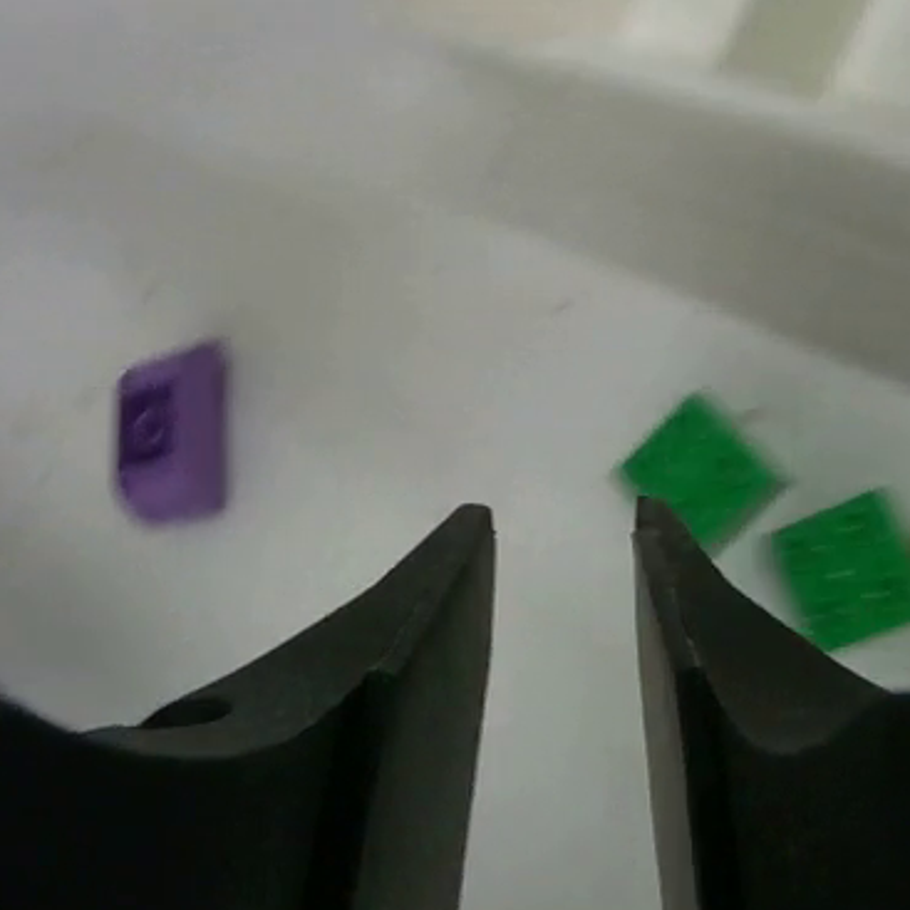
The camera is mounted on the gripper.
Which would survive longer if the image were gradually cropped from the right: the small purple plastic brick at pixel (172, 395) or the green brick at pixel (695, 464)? the small purple plastic brick
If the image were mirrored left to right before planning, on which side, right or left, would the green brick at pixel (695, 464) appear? left
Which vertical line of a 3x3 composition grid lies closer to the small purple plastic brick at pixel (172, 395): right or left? left
